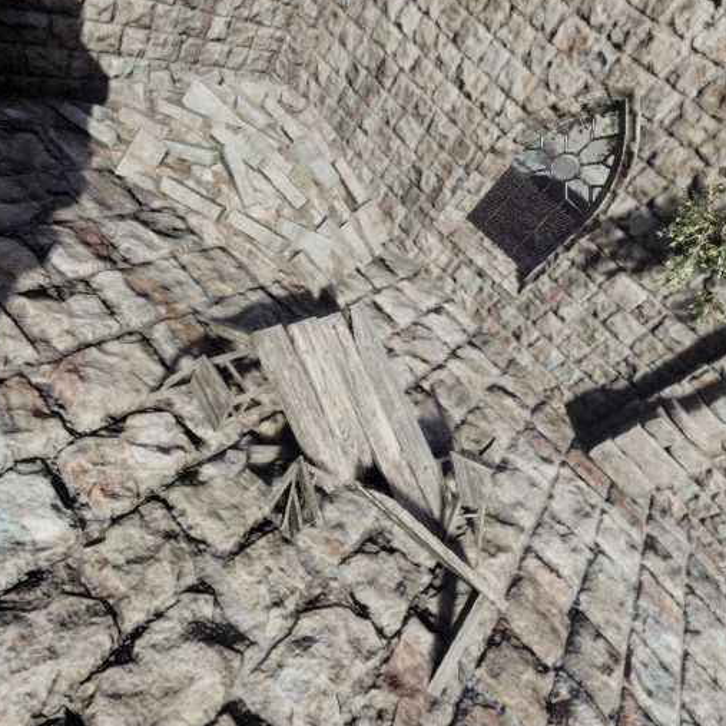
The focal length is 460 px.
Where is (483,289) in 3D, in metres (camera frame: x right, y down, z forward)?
(2.23, -1.38, 8.58)

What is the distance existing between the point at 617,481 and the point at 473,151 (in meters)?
6.02

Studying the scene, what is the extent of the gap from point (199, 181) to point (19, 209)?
2345 millimetres

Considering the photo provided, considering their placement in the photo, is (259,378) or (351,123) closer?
(259,378)

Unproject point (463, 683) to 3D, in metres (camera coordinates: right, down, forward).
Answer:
(0.96, 3.08, 4.56)

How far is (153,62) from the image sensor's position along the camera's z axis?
7.03 metres

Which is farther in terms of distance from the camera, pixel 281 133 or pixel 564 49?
pixel 281 133

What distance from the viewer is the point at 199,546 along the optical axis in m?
4.09

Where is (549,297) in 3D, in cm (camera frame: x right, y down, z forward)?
(320, -115, 798)

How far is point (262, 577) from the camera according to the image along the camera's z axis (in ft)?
13.8

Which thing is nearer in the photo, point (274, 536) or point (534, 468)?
point (274, 536)

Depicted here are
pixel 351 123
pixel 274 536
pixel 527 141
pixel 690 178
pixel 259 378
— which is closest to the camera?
pixel 274 536

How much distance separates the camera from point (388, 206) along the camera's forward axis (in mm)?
8979

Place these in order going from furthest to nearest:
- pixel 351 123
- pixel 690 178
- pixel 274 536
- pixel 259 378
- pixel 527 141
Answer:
pixel 351 123 → pixel 527 141 → pixel 690 178 → pixel 259 378 → pixel 274 536

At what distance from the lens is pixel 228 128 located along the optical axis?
7.05 meters

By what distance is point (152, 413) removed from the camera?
4583 mm

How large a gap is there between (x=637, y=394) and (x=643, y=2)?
562cm

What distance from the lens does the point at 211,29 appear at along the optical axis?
726 centimetres

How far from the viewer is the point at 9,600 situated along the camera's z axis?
3244 mm

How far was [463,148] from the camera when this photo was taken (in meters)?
7.78

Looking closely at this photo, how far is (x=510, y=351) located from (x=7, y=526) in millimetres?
7783

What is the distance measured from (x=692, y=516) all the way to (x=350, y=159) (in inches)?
352

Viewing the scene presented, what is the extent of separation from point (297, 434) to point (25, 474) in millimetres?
2346
